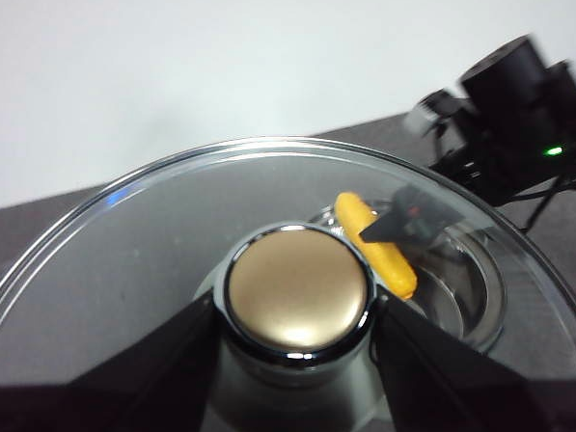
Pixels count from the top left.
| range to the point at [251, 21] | 0.74m |
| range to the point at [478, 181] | 0.38m |
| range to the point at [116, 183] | 0.22m |
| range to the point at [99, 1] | 0.64m |
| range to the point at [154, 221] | 0.23m |
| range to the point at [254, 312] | 0.11m |
